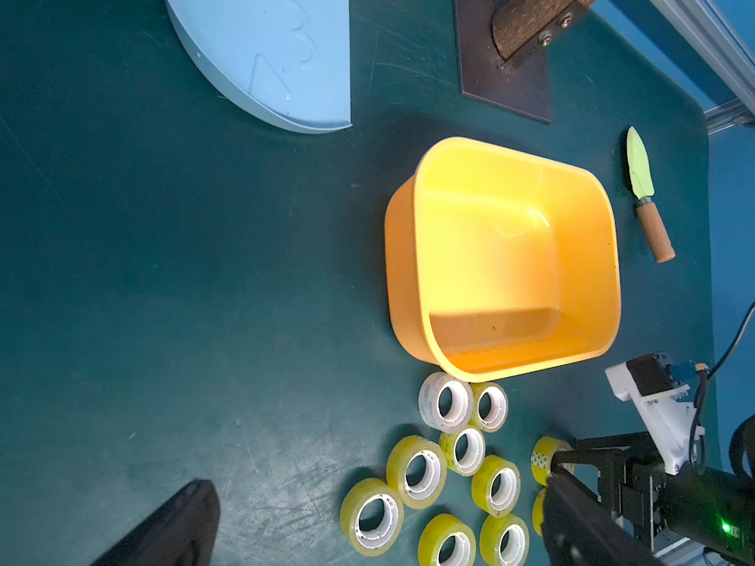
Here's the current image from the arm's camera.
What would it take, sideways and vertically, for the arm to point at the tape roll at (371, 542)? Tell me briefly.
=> Slide 0.6 cm left and 16.8 cm down.
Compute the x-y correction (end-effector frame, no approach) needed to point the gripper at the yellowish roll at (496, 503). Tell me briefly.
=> You'd go 10.5 cm right and 20.7 cm down.
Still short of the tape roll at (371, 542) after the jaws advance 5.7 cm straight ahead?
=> Yes.
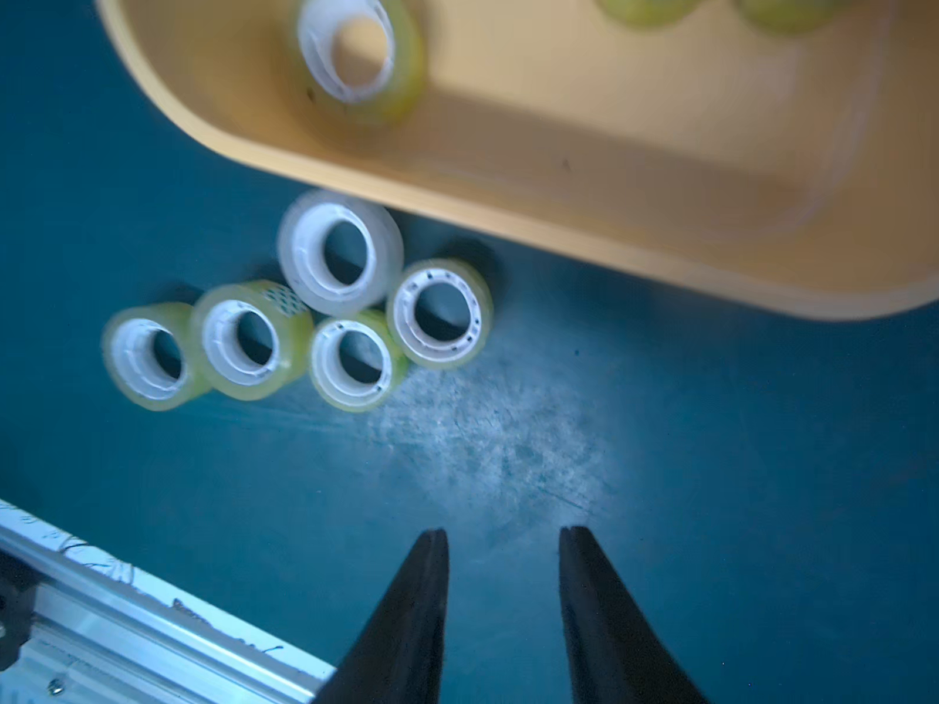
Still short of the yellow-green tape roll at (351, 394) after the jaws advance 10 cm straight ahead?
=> No.
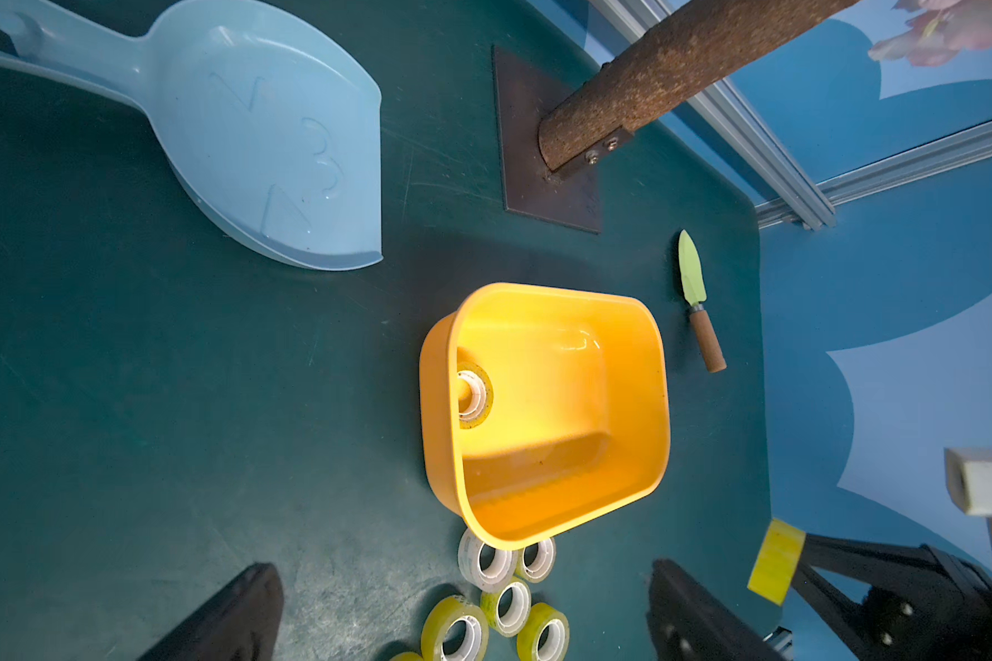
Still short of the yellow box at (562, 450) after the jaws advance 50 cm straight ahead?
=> No.
